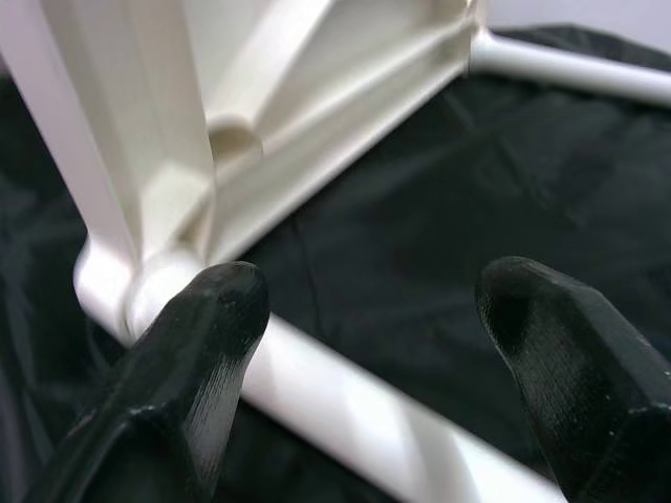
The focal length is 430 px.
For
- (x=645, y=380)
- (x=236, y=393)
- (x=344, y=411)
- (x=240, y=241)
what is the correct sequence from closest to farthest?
(x=645, y=380) < (x=236, y=393) < (x=344, y=411) < (x=240, y=241)

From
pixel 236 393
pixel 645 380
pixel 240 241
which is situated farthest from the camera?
pixel 240 241

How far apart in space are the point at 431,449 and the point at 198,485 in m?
0.086

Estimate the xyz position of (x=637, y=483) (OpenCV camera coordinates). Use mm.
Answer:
(41, 32, 58)

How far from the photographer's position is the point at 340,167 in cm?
26.6

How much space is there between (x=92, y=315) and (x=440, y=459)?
0.136 m

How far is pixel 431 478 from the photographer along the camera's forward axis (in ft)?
0.415

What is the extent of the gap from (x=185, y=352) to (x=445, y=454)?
0.098 m

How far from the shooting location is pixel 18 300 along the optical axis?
0.174 m

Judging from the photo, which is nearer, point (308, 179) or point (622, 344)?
point (622, 344)

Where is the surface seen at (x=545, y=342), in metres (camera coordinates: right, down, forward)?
(0.036, 0.016, 0.075)

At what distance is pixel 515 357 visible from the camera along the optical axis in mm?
89

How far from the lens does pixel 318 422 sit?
134 millimetres

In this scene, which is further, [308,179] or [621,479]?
[308,179]

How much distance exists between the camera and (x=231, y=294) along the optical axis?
0.264ft

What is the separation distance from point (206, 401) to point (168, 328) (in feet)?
0.043

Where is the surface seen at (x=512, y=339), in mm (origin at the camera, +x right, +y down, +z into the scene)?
(36, 18, 89)

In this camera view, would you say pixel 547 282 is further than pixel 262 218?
No

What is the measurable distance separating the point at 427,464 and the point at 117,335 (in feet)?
0.384

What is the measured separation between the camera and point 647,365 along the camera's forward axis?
0.198 feet

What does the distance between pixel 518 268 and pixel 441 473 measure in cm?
7.2

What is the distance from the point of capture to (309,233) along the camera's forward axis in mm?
234

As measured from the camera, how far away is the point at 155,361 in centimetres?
6.2
